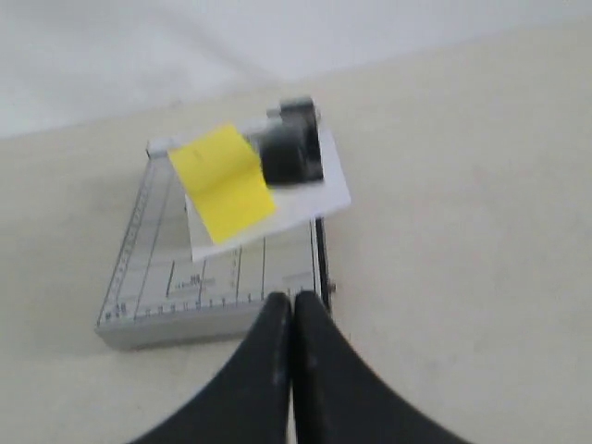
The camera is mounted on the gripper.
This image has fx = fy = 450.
Query: The spot at x=210, y=134 and the spot at x=302, y=56: distance? Give it in cm.
Result: approx. 24.6 centimetres
Query: Quick check: how far is the spot at x=413, y=220 from the spot at x=257, y=210? Give it in cm.
Result: approx. 13.8 centimetres
Query: How far from the spot at x=503, y=125 is the spot at x=523, y=363? Give it in cm.
Result: approx. 25.0 centimetres
Query: I'm trying to tell which is farther from the camera, the spot at x=210, y=134 or the spot at x=523, y=363.
Result: the spot at x=210, y=134
Query: Range to the spot at x=302, y=56? Give it in cm.
Result: approx. 58.4 centimetres
Query: I want to know how far the spot at x=427, y=94 is from the camera. Give it in cm.
Result: approx. 52.6 centimetres
Query: So how far away from us is the spot at x=257, y=210 in this picture? Give it in cm.
Result: approx. 38.6 centimetres
Query: distance from camera to the spot at x=503, y=125? Give it in cm.
Result: approx. 46.3 centimetres
